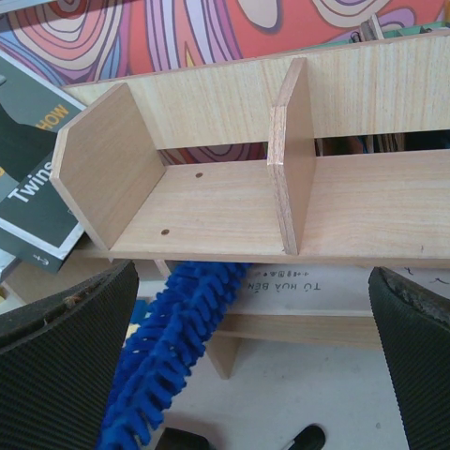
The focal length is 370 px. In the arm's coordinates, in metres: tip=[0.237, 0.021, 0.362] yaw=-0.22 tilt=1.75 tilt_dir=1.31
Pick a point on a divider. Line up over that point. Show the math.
Divider: at (292, 155)
Going straight down, the gripper lands at: (293, 401)
Gap right in the picture ≈ 0.021 m
Gap up in the picture ≈ 0.140 m
Picture right, in the arm's axes = (cos(yaw), sin(yaw)) = (cos(-0.22), sin(-0.22)) = (0.976, -0.218)
Picture up, in the arm's axes = (-sin(yaw), cos(yaw)) = (0.218, 0.976)
Move = gap right * picture right + gap up * picture up = 0.021 * (0.976, -0.218) + 0.140 * (0.218, 0.976) = (0.051, 0.132) m
Target = tip + move = (0.237, 0.021) + (0.051, 0.132) = (0.288, 0.153) m
Length of the move = sqrt(0.051^2 + 0.132^2) = 0.142 m
Lined up already (within 0.02 m)? 0.142 >= 0.02, so no
